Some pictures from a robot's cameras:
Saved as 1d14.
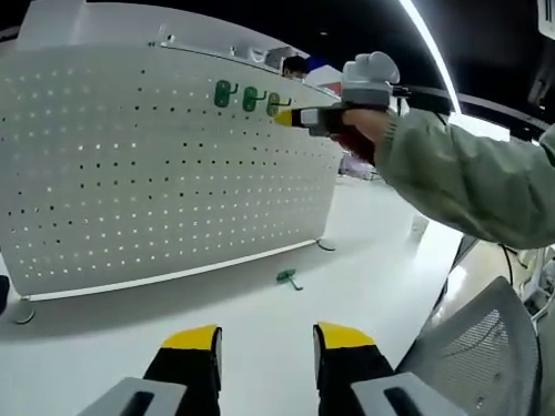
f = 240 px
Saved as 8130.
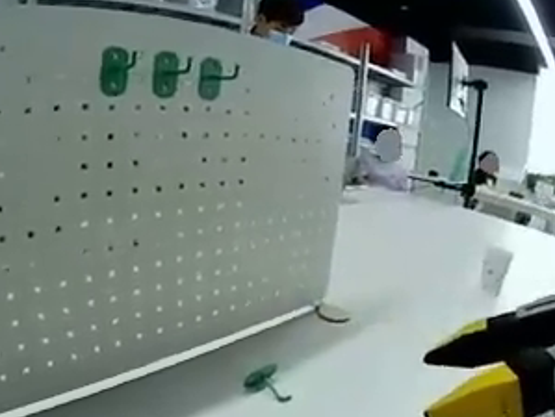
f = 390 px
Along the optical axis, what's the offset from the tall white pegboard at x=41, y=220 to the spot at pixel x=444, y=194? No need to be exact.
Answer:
~2040 mm
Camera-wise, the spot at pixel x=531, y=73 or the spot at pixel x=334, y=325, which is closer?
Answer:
the spot at pixel x=334, y=325
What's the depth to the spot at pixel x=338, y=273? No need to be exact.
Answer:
~764 mm
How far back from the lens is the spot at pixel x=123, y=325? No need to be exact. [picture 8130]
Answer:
~363 mm
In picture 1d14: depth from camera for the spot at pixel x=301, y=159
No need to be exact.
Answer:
~484 mm
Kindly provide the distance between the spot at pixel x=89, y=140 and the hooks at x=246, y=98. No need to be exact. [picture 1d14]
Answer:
~249 mm
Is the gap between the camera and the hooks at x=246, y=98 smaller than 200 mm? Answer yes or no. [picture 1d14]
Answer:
no
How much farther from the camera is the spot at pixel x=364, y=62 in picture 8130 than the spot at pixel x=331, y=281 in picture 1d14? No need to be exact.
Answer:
2959 mm
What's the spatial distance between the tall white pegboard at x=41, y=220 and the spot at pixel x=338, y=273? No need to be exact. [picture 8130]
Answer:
~585 mm
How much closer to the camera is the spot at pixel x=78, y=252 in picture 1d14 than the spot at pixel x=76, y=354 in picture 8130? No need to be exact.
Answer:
81 mm
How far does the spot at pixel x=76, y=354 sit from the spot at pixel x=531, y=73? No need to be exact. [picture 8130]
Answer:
~6260 mm
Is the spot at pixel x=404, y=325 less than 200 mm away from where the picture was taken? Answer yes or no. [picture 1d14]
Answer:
no
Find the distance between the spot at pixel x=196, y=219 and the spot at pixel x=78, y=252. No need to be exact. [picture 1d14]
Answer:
~204 mm
